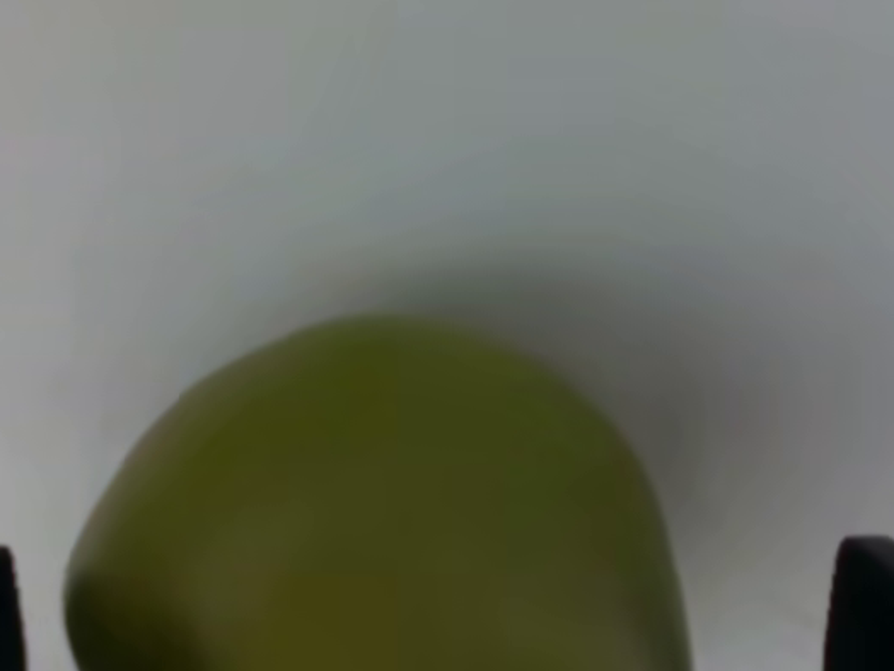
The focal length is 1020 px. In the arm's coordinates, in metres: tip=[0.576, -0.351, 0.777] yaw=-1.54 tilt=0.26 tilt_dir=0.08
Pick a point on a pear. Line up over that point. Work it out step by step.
Pear: at (381, 533)
Where the gripper would land: (435, 600)
Offset right in the image: about -0.006 m
Offset up in the image: about 0.012 m
Image right, in the arm's axes = (cos(yaw), sin(yaw)) = (cos(-1.54), sin(-1.54)) = (0.031, -1.000)
Image up, in the arm's axes = (-sin(yaw), cos(yaw)) = (1.000, 0.031)
Move = offset right * image right + offset up * image up = -0.006 * (0.031, -1.000) + 0.012 * (1.000, 0.031) = (0.012, 0.006) m
Target = tip + move = (0.576, -0.351) + (0.012, 0.006) = (0.588, -0.345) m
Distance to move = sqrt(0.012^2 + 0.006^2) = 0.013 m
Lined up already (within 0.02 m)? 0.013 < 0.02, so yes
